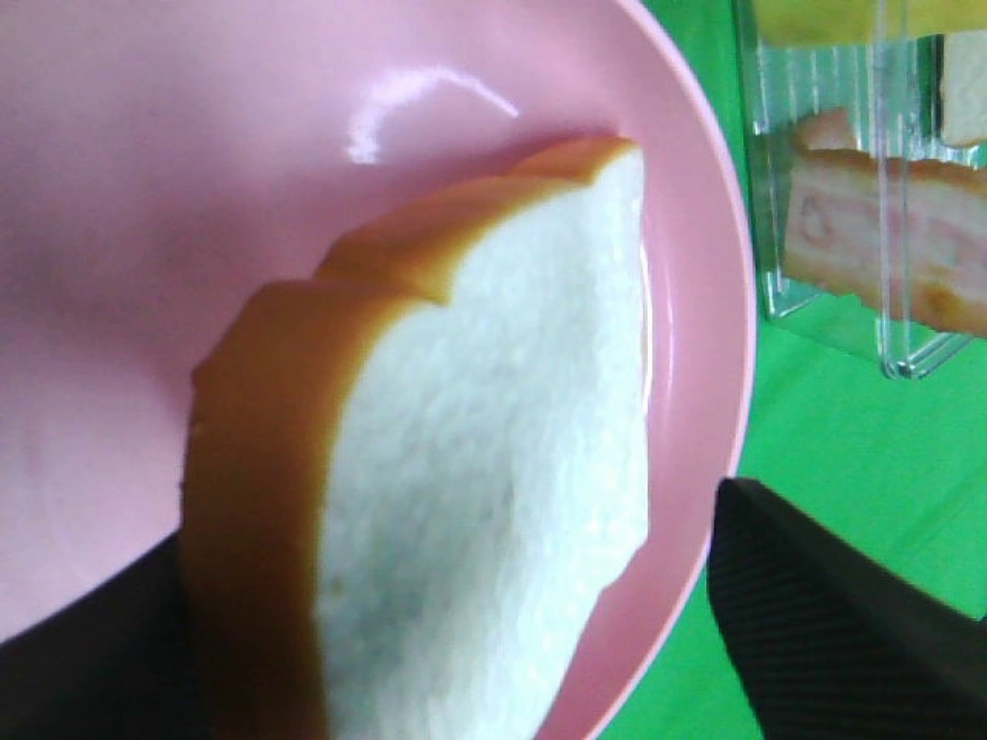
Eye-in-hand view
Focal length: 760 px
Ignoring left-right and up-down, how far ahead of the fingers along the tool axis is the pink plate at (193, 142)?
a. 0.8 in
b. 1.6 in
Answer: b
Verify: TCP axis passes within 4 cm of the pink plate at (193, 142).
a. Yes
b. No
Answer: b
